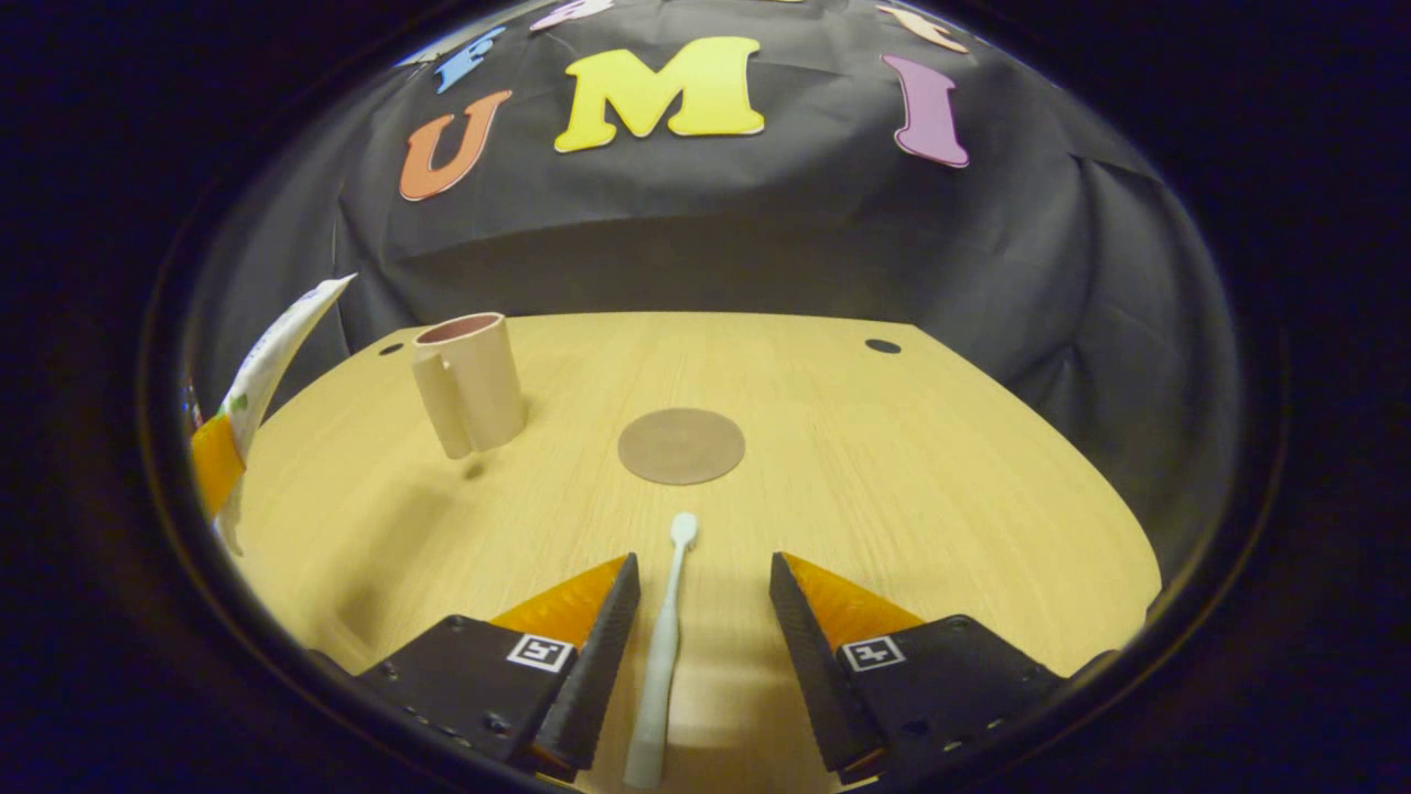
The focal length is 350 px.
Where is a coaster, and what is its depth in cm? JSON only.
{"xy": [684, 444], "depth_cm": 26.8}
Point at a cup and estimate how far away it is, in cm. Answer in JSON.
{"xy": [463, 360], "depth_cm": 20.5}
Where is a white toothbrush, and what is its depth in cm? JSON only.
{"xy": [684, 519], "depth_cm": 19.1}
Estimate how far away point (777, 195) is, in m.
0.453
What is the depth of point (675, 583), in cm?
15.5
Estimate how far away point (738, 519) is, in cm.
20.3
